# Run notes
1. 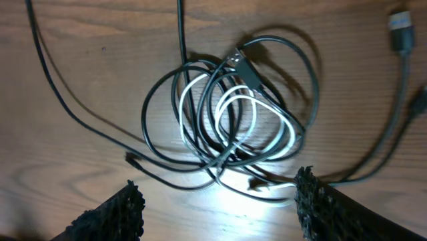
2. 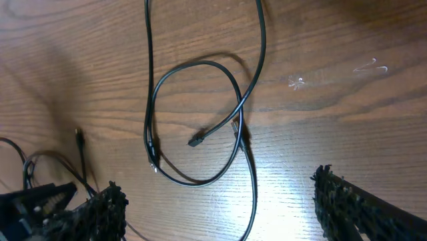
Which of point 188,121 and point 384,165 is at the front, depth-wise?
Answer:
point 384,165
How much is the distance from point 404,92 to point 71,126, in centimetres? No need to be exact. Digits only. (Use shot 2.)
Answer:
44
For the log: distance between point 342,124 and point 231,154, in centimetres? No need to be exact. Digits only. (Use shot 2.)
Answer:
12
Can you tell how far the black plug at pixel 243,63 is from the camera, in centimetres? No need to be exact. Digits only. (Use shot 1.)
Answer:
19
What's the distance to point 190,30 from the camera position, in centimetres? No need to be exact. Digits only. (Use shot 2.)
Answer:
25
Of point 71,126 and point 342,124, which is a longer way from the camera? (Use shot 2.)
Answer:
point 71,126
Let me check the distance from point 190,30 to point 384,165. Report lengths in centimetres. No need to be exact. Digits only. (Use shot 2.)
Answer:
24
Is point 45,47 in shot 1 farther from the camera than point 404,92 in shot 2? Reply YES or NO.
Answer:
YES
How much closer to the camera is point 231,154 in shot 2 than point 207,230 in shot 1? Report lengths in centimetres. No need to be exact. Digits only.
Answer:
6
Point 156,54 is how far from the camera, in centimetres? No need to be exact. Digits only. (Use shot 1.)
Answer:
24
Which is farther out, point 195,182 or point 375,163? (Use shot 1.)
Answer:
point 195,182
